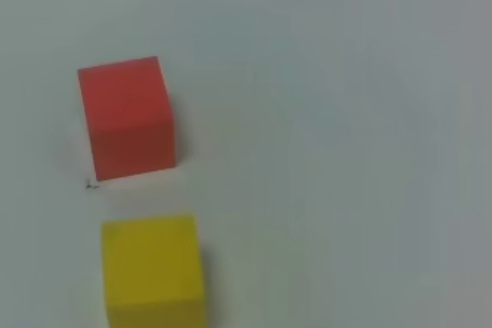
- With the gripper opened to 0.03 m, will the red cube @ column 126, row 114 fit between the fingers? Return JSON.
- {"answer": false}
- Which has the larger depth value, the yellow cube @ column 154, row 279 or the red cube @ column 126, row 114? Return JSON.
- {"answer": "red cube"}
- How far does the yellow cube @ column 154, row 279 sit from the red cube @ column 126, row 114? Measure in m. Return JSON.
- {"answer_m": 0.089}
